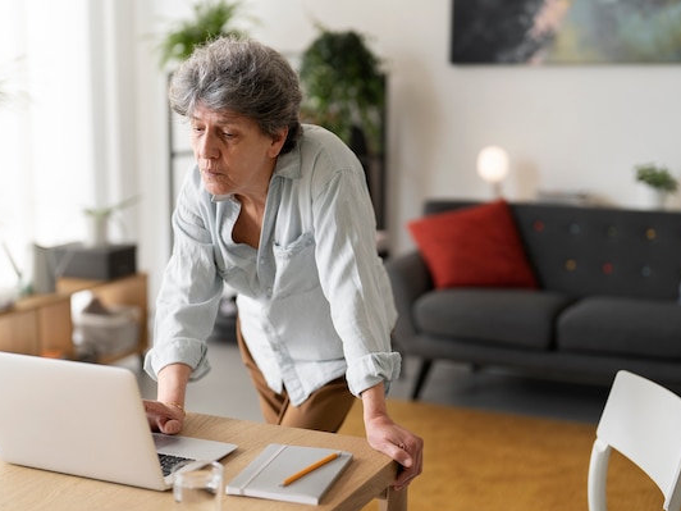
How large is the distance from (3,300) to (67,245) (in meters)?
0.73

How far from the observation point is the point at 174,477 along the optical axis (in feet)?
4.97

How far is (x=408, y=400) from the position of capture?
4172mm

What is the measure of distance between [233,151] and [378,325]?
41 centimetres

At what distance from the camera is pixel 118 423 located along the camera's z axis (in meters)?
1.50

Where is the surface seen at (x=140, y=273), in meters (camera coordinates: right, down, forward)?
(-0.94, 0.08, 4.70)

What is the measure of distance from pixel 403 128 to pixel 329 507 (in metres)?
3.83

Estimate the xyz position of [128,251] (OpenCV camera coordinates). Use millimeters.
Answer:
(-957, -17, 4521)

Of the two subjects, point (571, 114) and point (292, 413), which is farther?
point (571, 114)

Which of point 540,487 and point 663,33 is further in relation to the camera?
point 663,33

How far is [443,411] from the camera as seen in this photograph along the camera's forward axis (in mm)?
4037

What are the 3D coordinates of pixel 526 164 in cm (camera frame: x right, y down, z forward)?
(92, -45, 490)

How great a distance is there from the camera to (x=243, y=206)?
6.60 feet

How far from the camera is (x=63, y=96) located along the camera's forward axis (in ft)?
16.1

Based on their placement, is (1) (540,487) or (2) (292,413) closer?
(2) (292,413)

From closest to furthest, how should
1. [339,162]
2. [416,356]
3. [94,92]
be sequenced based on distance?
[339,162], [416,356], [94,92]

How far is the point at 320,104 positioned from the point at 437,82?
2.21 feet

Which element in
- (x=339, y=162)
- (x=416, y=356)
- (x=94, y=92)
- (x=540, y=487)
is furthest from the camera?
(x=94, y=92)

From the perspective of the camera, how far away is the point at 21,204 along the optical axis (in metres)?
4.65

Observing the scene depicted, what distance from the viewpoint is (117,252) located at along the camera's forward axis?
4.42 m

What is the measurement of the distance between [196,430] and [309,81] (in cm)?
321

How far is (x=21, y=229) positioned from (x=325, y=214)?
3181 mm

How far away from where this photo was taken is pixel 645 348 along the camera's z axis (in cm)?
373
